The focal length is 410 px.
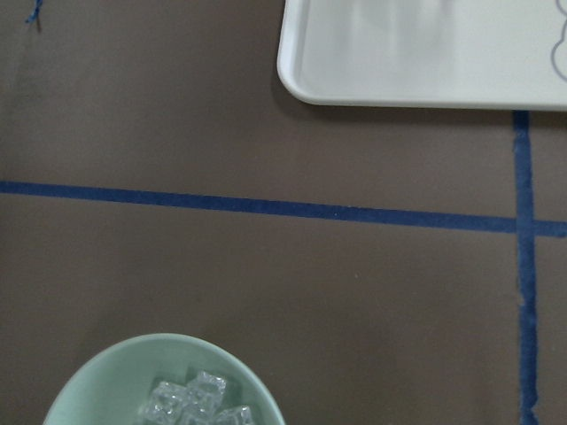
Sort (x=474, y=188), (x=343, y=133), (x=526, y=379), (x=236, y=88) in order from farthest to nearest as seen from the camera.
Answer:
(x=236, y=88)
(x=343, y=133)
(x=474, y=188)
(x=526, y=379)

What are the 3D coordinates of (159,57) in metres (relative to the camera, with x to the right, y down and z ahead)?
(-0.101, -0.124, 0.328)

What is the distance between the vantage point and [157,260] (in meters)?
0.28

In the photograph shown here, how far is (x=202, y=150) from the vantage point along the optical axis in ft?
0.98

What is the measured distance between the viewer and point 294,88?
11.25 inches

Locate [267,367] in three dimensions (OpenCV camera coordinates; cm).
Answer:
(-1.1, 9.6, 25.1)

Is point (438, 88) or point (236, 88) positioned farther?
point (236, 88)

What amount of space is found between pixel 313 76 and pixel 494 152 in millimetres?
132

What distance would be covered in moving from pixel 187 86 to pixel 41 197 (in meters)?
0.14

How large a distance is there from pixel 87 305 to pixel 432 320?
8.99 inches

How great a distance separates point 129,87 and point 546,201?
1.005 feet

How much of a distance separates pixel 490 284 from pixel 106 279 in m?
0.25

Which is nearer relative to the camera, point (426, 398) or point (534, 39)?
point (426, 398)

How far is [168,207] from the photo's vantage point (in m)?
0.29

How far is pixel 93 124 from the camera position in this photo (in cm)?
32.3

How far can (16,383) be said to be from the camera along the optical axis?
11.00 inches

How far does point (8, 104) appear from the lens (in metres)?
0.34

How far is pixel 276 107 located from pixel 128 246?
5.73 inches

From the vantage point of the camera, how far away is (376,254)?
25.7 cm

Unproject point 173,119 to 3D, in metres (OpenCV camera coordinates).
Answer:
(-0.084, -0.070, 0.311)

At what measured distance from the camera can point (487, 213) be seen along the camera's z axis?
25.1 cm

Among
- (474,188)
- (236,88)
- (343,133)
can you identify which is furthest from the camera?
(236,88)
